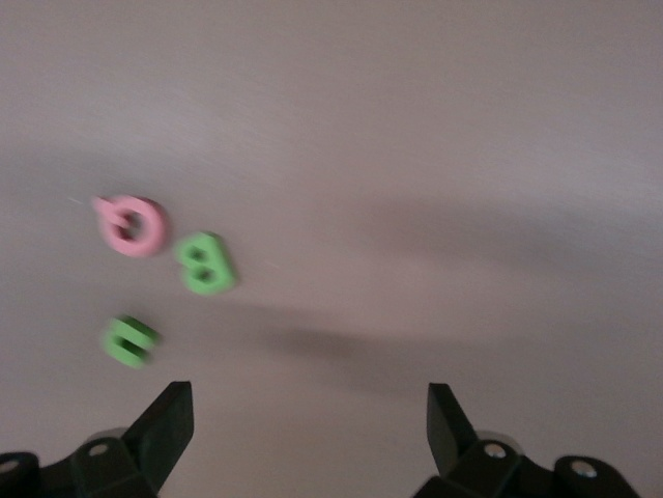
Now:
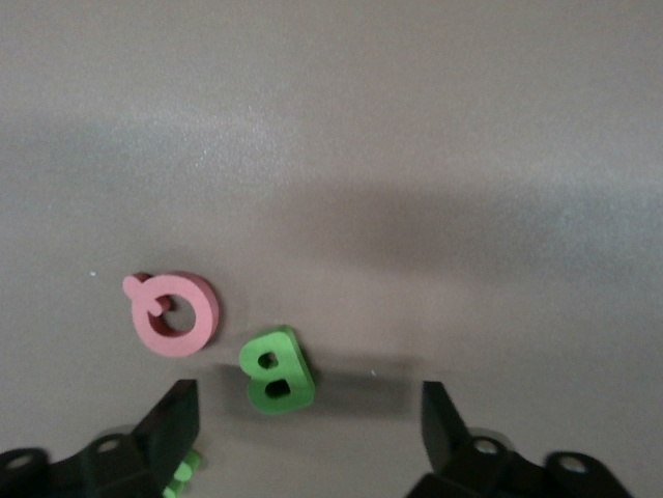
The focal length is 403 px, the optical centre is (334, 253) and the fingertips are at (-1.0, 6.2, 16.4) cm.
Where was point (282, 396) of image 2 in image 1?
[208, 282]
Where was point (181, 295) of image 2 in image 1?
[136, 210]
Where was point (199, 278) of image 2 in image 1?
[152, 202]
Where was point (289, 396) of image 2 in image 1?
[214, 283]
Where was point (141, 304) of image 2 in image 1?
[106, 217]
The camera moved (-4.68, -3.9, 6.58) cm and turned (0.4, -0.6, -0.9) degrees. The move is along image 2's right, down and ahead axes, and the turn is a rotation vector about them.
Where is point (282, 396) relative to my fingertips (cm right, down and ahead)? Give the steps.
Match in image 1: (208, 282)
Lens distortion: small
Without the rotation = (208, 282) rotated by (-0.4, 0.6, 0.9) degrees = (212, 283)
Shift in y = 283 - 396 = -113 px
Pixels from centre = 283 - 253 = 30 px
Depth = (focal length * move down - pixels from centre * move ahead) / shift = (403 * (-3.9) - 30 * 6.58) / (-113) = (-1571.7 - 197.4) / (-113) = -1769.1 / (-113) = 15.7 cm
Right of the camera = (x - centre x) * depth / focal length = (282 - 334) * 15.7 / 403 = -2.0 cm
Down from the camera = (y - centre y) * depth / focal length = (396 - 253) * 15.7 / 403 = 5.6 cm
From the fingertips = (right, down, depth) - fingertips = (-2.0, 5.6, 15.7) - (-1.0, 6.2, 16.4) = (-1.0, -0.6, -0.7) cm
If I closed now, would that point be between the fingertips? yes
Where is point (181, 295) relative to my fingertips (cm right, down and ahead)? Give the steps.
Match in image 1: (136, 210)
Lens distortion: small
Without the rotation = (136, 210) rotated by (-0.4, 0.6, 0.9) degrees = (142, 210)
Shift in y = 210 - 295 = -85 px
Pixels from centre = 210 - 253 = -43 px
Depth = (focal length * move down - pixels from centre * move ahead) / shift = (403 * (-3.9) - (-43) * 6.58) / (-85) = (-1571.7 - (-282.94)) / (-85) = -1288.76 / (-85) = 15.2 cm
Right of the camera = (x - centre x) * depth / focal length = (181 - 334) * 15.2 / 403 = -5.8 cm
Down from the camera = (y - centre y) * depth / focal length = (295 - 253) * 15.2 / 403 = 1.6 cm
From the fingertips = (right, down, depth) - fingertips = (-5.8, 1.6, 15.2) - (-1.0, 6.2, 16.4) = (-4.8, -4.6, -1.2) cm
If I closed now, would that point be between the fingertips? no
